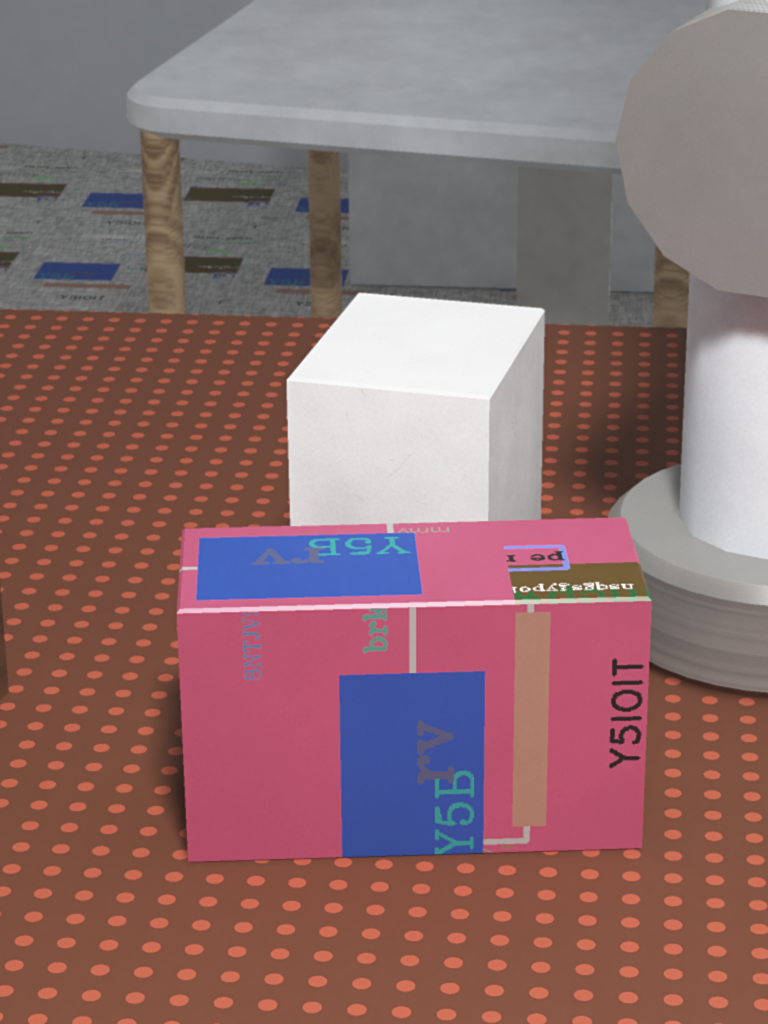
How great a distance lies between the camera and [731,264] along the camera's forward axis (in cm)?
68.2

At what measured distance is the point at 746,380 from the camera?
0.707 m

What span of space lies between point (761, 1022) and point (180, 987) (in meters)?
0.134

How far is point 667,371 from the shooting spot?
95.2cm

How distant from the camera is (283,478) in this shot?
0.866m

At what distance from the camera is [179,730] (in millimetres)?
710

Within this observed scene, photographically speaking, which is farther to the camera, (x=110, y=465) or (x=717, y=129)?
(x=110, y=465)

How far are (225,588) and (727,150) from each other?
0.176m

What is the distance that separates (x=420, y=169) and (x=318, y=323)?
1.795m

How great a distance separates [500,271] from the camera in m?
2.809

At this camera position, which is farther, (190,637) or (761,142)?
(761,142)

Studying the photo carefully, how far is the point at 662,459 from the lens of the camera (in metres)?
0.878

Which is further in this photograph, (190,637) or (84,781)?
(84,781)

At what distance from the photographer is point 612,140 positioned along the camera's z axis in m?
1.749

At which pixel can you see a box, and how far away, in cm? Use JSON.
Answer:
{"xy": [413, 689], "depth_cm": 63.0}

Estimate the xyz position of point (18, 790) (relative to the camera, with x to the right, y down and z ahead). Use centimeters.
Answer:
(-9.7, 7.4, 68.2)

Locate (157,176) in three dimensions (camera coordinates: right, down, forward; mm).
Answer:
(-164, -243, 1864)

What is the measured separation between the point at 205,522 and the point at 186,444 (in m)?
0.065
